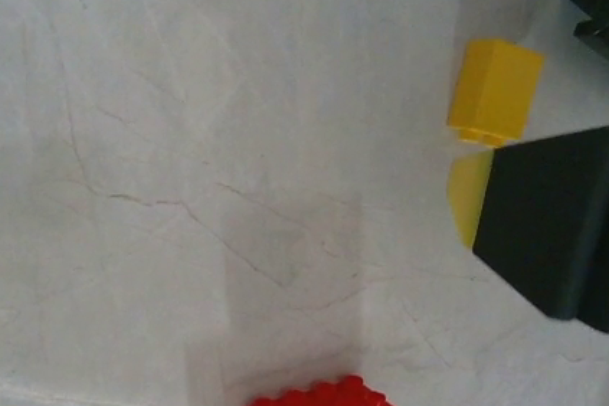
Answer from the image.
<question>Imagine arms parked at each side of the frame. Which arm, right or left, would need to stretch less to reach the yellow lego located at (x=497, y=82)?
[A] right [B] left</question>
<answer>A</answer>
<question>If the right half of the photo were blacked out, could you still see the yellow lego located at (x=497, y=82)?
[A] yes [B] no</question>
<answer>B</answer>
